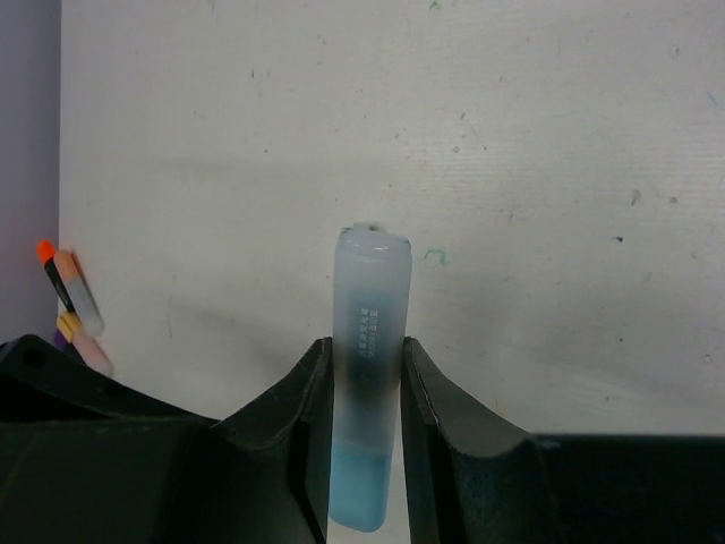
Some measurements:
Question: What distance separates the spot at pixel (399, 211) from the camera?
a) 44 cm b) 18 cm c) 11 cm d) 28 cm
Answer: d) 28 cm

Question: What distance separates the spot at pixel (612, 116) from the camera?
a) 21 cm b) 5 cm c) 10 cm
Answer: a) 21 cm

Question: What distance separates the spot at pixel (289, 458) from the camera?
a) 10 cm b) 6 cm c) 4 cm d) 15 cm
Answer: b) 6 cm

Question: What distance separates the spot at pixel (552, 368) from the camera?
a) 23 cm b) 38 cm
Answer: a) 23 cm

